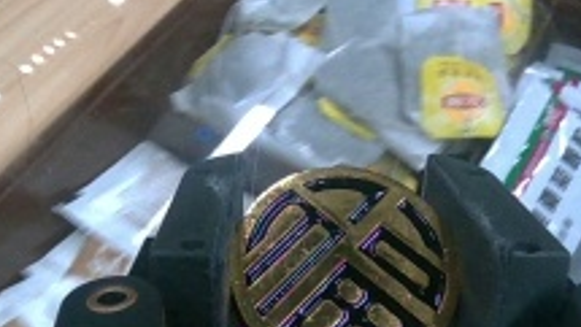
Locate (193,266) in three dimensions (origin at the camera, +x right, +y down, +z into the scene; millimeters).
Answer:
(-12, 13, 73)

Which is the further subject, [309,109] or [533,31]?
[533,31]

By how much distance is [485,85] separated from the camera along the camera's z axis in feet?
0.689

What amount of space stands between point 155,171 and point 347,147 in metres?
0.077

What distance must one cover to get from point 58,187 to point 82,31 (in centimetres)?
14.0

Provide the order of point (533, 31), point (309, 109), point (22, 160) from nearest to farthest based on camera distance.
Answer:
1. point (22, 160)
2. point (309, 109)
3. point (533, 31)

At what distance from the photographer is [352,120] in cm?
21.2

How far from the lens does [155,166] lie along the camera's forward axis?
23.0 centimetres

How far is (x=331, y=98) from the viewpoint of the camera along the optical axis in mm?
214

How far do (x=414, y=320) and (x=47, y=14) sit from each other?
1.004 ft

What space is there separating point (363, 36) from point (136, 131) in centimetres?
9.9

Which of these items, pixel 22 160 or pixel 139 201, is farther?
pixel 139 201

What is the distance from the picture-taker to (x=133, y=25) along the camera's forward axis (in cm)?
32.1

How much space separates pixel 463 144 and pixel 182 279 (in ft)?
0.488

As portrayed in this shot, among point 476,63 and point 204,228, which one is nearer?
point 204,228

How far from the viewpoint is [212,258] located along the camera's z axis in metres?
0.074

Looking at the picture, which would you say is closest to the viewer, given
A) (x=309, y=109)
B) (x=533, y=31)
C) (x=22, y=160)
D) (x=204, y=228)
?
(x=204, y=228)

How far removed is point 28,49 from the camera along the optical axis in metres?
0.311

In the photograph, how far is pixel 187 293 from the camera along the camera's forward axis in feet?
0.239

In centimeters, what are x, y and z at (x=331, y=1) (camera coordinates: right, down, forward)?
(1.8, -7.1, 25.9)

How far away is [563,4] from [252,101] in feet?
0.437

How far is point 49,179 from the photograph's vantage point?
20.4cm

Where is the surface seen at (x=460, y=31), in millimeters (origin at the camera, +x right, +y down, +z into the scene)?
(64, -50, 223)
